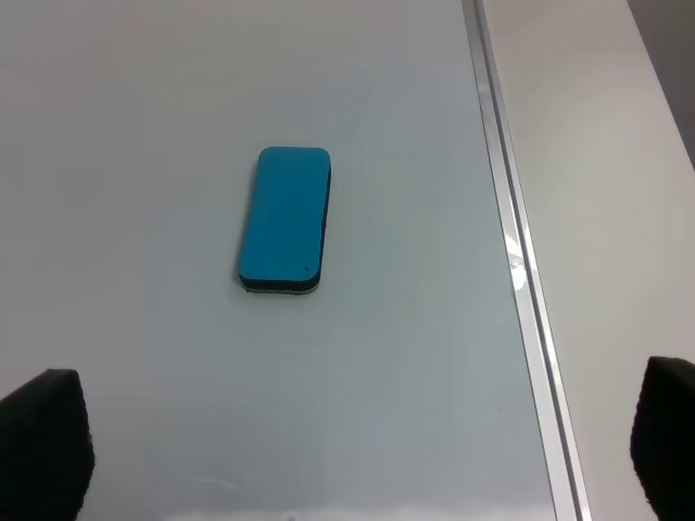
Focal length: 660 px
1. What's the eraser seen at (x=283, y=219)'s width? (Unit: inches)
2 inches
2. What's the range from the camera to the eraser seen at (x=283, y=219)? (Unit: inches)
It's about 17 inches away.
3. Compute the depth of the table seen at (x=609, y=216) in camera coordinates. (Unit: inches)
About 18 inches from the camera.
